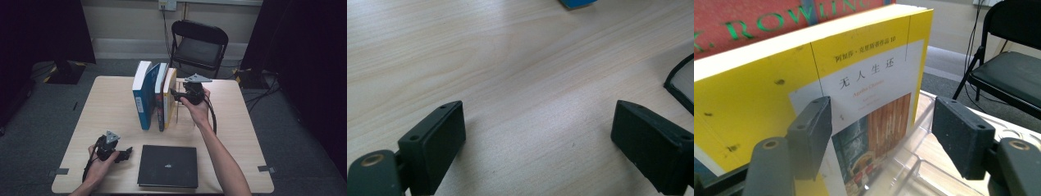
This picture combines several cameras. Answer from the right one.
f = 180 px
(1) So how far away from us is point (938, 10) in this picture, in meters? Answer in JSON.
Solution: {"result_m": 1.231}
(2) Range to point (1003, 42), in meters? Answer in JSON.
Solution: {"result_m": 1.111}
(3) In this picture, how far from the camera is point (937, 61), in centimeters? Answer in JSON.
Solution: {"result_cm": 147.2}
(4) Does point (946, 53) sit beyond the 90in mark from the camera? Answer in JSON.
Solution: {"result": false}
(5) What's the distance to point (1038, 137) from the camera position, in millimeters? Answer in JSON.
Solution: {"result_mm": 293}
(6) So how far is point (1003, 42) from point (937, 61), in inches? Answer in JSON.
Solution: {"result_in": 17.9}
